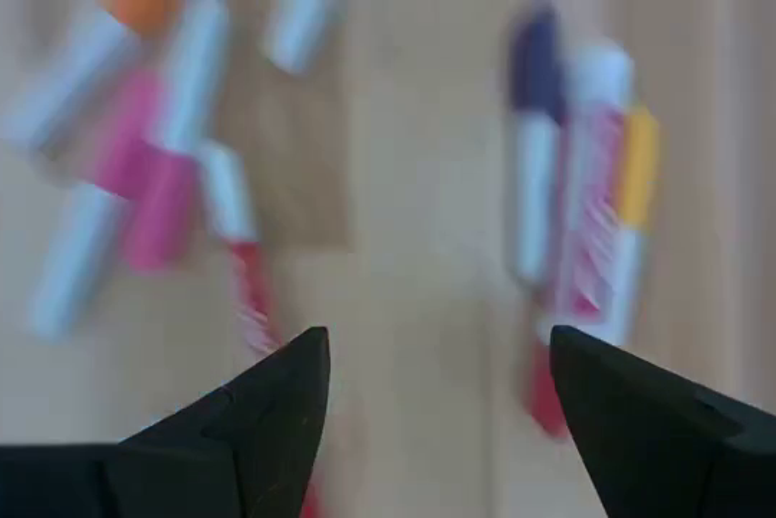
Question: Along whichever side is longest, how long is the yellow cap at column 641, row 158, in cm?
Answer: 3.8 centimeters.

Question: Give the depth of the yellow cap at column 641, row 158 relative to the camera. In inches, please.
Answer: 5.8 inches.

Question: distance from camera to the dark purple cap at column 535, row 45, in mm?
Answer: 149 millimeters.

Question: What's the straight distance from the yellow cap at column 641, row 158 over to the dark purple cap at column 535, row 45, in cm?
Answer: 5.0 centimeters.

